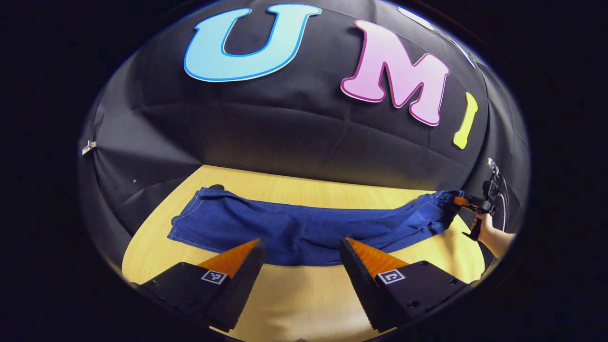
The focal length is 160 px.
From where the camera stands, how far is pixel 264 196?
375 millimetres

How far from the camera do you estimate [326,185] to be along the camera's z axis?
0.45 metres

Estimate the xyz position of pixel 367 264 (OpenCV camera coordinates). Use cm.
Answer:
(4.9, 7.8, 8.9)

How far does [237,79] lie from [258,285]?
1.467 ft

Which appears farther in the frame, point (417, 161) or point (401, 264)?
point (417, 161)

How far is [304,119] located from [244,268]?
314mm

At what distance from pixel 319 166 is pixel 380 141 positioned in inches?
7.17

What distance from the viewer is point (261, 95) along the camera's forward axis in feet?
0.88

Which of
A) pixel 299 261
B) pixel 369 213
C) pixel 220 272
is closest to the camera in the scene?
pixel 220 272

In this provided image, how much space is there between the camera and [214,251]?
231 mm

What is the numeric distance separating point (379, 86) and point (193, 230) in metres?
0.53

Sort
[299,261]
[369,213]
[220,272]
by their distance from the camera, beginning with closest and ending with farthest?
[220,272], [299,261], [369,213]

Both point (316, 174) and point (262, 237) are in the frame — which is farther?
point (316, 174)

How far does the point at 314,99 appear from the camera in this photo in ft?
0.92

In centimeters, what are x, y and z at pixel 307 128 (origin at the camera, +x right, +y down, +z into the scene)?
(0.8, -11.5, 32.8)

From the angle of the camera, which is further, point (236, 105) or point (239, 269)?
point (236, 105)

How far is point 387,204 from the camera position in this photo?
407 mm

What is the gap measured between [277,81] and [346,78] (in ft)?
0.46

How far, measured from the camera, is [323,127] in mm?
326

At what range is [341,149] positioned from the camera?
1.210 ft

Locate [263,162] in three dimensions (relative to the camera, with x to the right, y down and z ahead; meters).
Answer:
(-0.108, -0.036, 0.405)

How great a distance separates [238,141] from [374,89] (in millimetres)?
348

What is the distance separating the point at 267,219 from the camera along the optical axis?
1.034ft
